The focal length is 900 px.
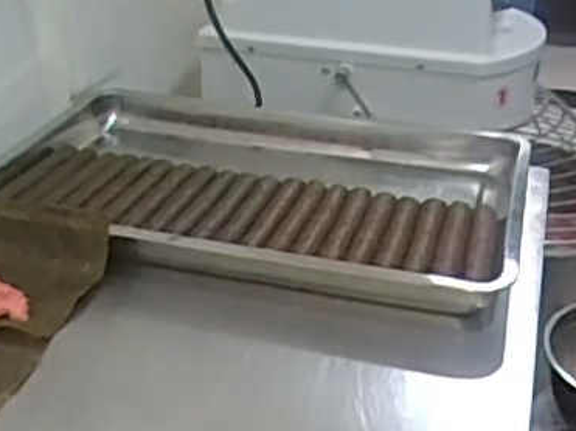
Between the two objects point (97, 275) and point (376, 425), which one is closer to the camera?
point (376, 425)

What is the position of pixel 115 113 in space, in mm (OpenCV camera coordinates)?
(-239, -141, 1233)

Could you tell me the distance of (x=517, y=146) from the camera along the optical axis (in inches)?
43.03

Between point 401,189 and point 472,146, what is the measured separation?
0.102 metres

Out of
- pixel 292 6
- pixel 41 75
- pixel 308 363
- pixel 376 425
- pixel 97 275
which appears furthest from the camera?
pixel 292 6

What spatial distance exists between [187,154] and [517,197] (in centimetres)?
45.8

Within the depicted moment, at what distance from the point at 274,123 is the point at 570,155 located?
1.715 feet

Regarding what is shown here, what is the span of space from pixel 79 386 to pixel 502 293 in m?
0.369

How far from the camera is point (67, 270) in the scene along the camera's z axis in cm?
86.2

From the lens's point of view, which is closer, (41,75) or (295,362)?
(295,362)

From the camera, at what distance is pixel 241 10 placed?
52.12 inches

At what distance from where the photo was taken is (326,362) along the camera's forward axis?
77.1cm

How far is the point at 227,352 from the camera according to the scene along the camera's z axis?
784 mm

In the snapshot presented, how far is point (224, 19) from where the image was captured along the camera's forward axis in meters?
1.345

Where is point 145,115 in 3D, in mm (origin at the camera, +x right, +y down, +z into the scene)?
(-199, -140, 1240)

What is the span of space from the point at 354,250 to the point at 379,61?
0.530m

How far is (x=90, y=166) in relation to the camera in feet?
3.332

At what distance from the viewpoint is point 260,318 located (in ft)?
2.724

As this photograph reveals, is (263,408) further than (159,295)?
No

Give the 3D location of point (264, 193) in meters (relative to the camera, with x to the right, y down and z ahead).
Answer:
(-0.026, -0.025, 1.004)

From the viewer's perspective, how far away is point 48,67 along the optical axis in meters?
1.167

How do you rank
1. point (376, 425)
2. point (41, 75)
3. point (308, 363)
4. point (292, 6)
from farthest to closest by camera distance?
point (292, 6)
point (41, 75)
point (308, 363)
point (376, 425)

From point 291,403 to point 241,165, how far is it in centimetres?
51.6
